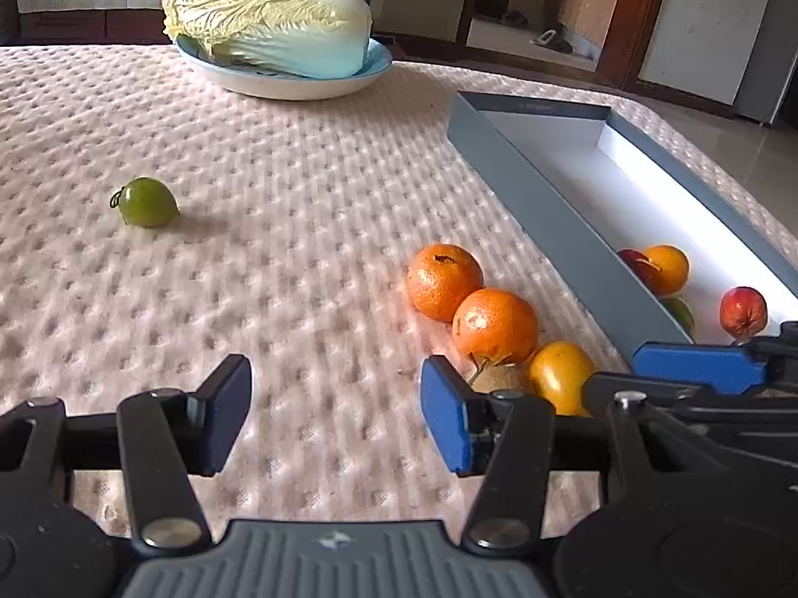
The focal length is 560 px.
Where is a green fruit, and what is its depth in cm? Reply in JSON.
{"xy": [146, 201], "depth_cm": 28.6}
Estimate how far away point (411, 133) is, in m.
0.444
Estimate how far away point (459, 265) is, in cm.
26.0
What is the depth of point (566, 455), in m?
0.093
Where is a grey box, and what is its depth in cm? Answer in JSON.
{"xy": [551, 211], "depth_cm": 31.5}
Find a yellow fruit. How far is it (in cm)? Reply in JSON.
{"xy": [559, 375], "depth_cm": 21.5}
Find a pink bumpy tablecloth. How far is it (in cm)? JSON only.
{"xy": [41, 306], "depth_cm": 23.7}
